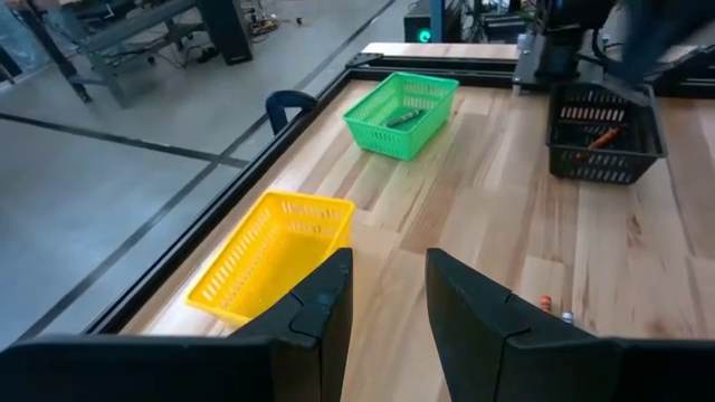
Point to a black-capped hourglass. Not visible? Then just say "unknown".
unknown

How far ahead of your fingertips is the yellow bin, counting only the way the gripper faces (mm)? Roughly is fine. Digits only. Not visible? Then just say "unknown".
273

